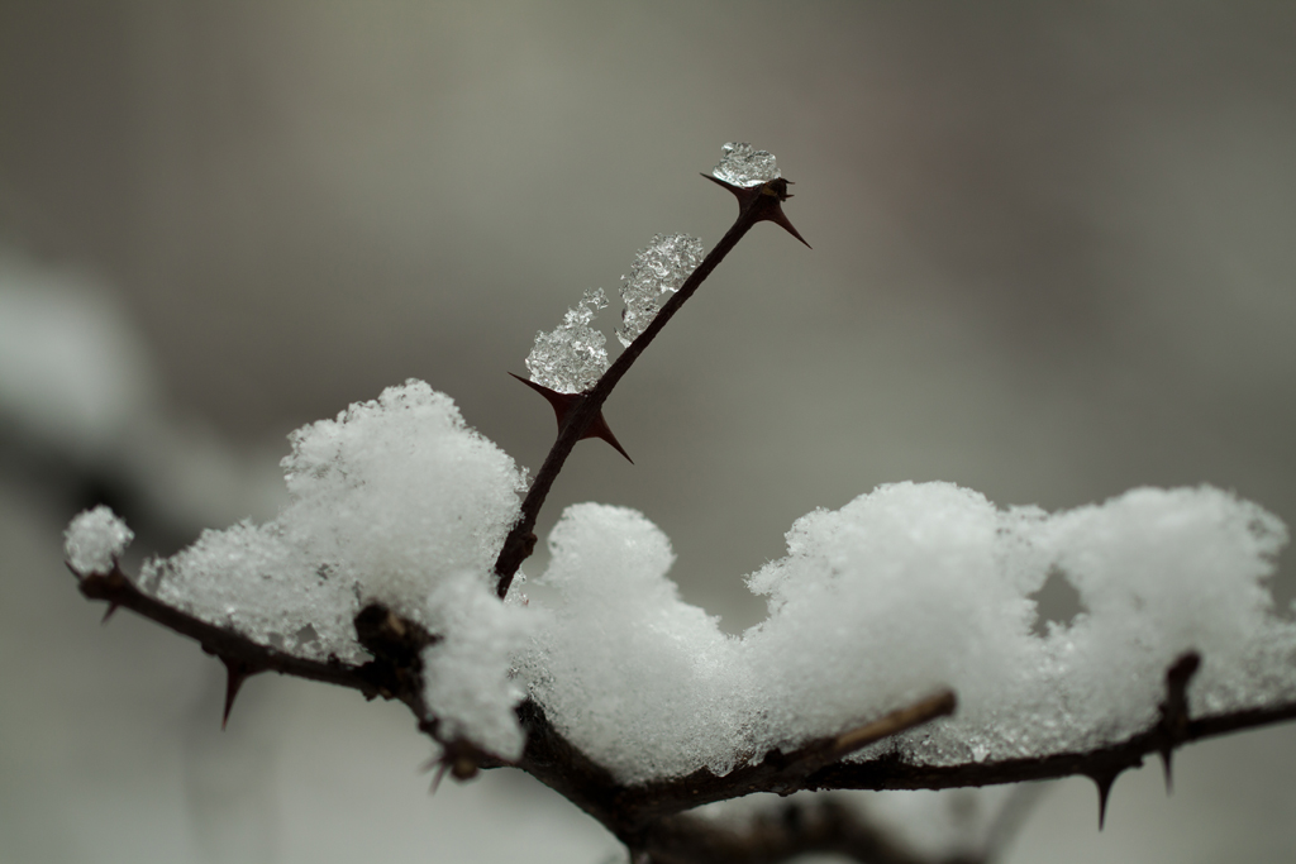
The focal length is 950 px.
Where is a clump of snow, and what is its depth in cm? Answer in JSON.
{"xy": [356, 529], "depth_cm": 9.2}
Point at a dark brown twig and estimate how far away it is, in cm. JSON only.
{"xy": [611, 376], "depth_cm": 10.0}
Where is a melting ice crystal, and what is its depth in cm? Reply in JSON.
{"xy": [656, 280], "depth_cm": 10.4}
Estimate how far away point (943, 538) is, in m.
0.087
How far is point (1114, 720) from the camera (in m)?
0.084
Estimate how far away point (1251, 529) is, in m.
0.083
